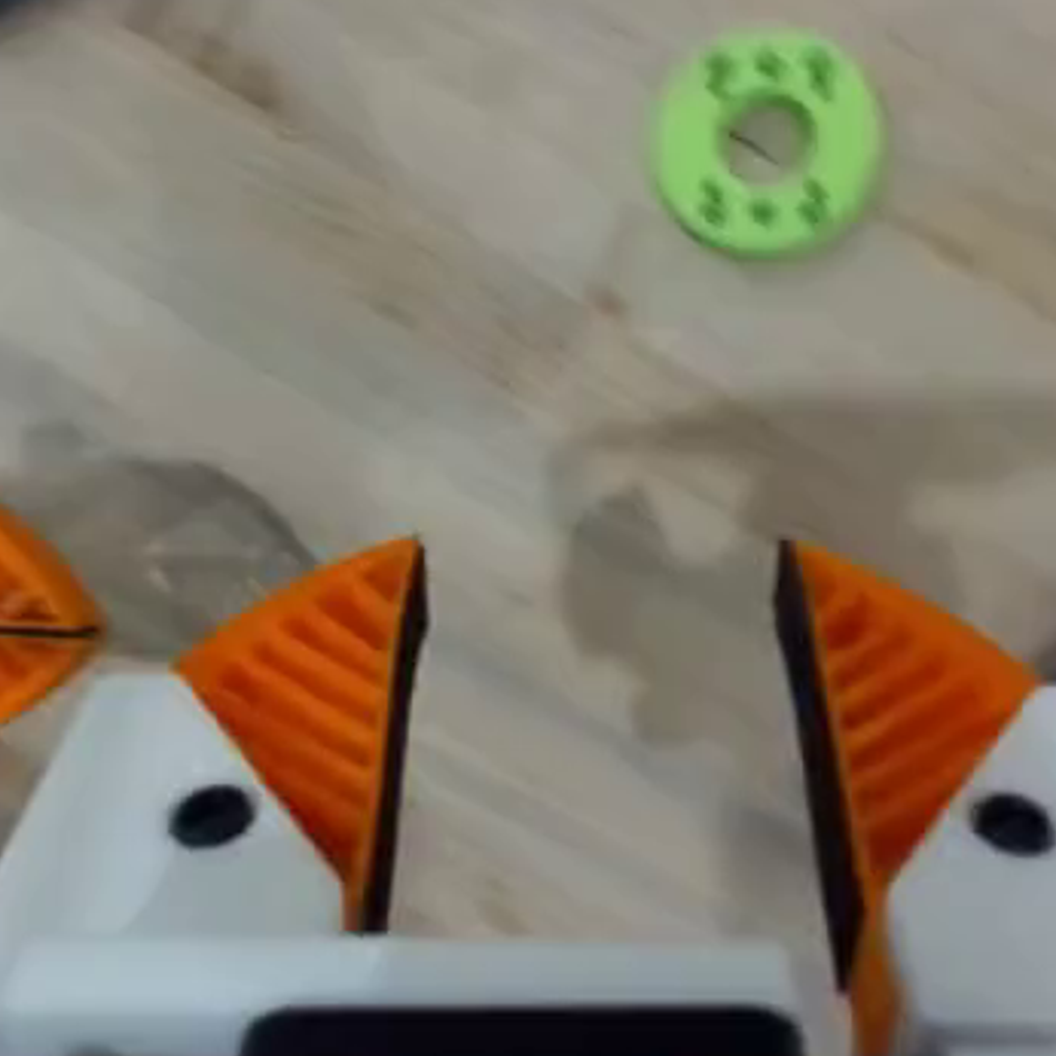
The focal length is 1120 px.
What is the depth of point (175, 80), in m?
0.469
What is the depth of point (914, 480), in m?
0.462
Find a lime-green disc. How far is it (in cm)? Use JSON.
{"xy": [761, 68], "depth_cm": 44.4}
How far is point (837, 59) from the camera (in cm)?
43.3
